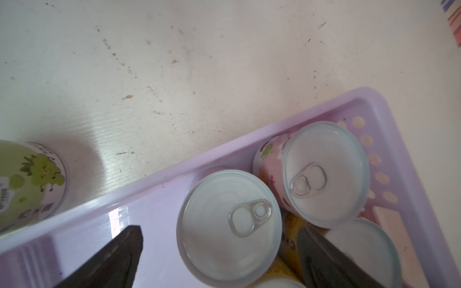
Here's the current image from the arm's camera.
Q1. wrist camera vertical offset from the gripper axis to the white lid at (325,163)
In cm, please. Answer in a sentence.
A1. I'd say 1.8 centimetres up.

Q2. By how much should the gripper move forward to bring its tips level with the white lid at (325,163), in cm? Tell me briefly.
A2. 4.5 centimetres more.

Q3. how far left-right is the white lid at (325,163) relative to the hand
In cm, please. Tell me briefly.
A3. Looks like 8.0 centimetres right.

